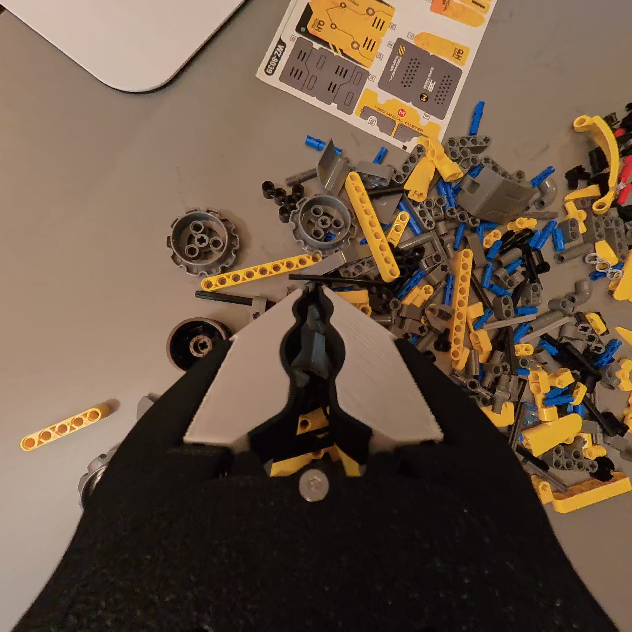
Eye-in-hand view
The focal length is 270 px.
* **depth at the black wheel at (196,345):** 6in
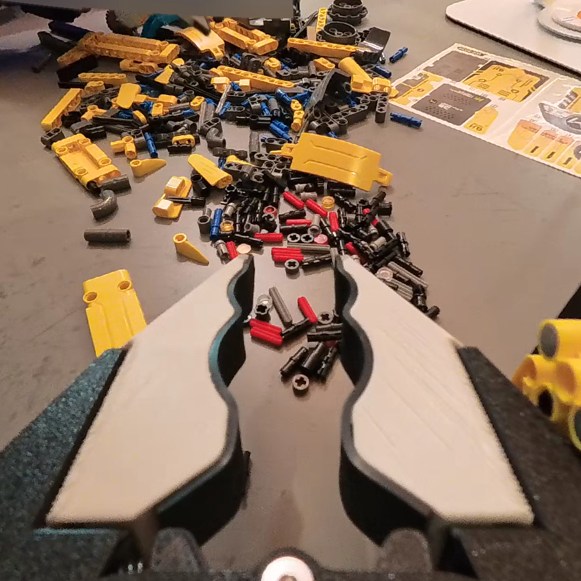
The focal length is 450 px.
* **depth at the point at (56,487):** 3in
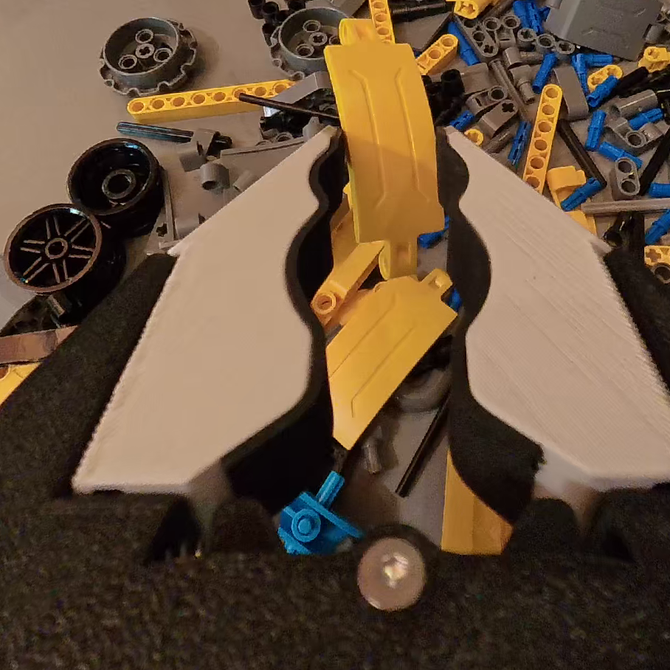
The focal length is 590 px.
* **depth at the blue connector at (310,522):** 7in
